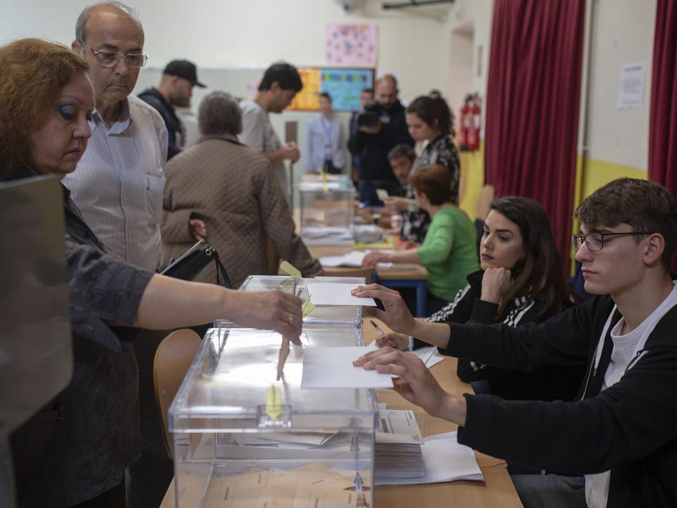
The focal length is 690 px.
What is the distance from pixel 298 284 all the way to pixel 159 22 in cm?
766

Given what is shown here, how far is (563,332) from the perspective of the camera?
1.74 m

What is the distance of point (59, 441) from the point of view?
1267mm

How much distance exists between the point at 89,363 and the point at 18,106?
1.56 feet

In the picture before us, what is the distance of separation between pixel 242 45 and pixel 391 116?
8.98 feet

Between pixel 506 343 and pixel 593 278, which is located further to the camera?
pixel 506 343

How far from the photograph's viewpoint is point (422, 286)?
135 inches

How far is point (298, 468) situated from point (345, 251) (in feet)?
8.60

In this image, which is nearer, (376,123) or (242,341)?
(242,341)

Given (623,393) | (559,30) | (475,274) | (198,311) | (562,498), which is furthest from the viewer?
(559,30)

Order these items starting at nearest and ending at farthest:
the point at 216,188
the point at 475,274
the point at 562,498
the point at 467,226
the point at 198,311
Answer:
the point at 198,311 < the point at 562,498 < the point at 475,274 < the point at 216,188 < the point at 467,226

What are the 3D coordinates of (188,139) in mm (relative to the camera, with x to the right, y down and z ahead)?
(-1233, -942, 5662)

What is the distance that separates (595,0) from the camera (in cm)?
381

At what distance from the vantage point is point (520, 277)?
87.7 inches

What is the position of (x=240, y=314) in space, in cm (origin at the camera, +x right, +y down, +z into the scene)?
(-15, 10, 109)

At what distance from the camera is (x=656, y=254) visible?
1446 mm

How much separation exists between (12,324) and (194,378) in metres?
0.42

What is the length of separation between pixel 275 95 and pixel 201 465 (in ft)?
9.86

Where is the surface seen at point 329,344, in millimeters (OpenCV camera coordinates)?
(-19, 182, 1393)

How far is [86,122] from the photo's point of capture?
1250 mm

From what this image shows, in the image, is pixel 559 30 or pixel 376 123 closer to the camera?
pixel 559 30

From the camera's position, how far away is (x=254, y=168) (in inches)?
114

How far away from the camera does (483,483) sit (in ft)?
4.59
